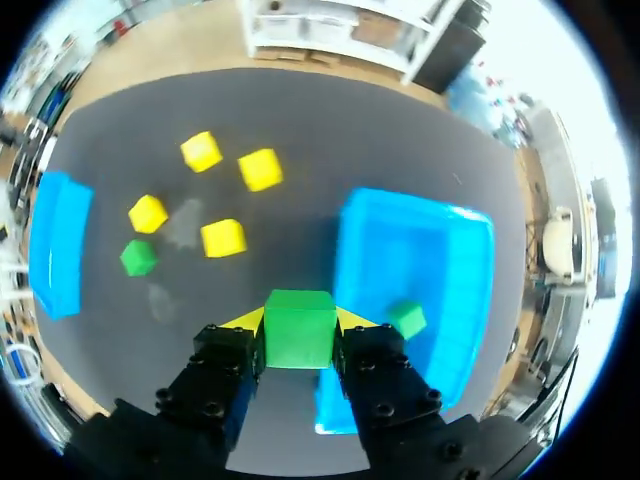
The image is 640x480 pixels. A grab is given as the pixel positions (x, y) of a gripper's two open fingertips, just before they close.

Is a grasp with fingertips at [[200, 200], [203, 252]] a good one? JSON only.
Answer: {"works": false, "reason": "slips"}

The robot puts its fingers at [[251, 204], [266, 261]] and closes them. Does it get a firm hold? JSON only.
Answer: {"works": false, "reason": "misses"}

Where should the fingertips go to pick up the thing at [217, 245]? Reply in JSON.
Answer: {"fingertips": [[204, 245], [253, 233]]}

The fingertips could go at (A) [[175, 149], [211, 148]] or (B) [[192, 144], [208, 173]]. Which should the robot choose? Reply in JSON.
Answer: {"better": "B", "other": "finger_hits_object"}

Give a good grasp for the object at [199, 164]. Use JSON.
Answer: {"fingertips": [[185, 167], [225, 143]]}

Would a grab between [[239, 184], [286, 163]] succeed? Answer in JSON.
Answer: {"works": true}

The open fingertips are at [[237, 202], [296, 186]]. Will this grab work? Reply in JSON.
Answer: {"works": false, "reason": "slips"}

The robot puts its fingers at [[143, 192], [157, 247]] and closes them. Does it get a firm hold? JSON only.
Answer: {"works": true}

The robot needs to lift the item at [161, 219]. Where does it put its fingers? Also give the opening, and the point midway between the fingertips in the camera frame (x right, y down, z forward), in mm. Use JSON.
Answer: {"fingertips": [[143, 195], [163, 238]], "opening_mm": 70, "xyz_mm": [-187, -21, 204]}

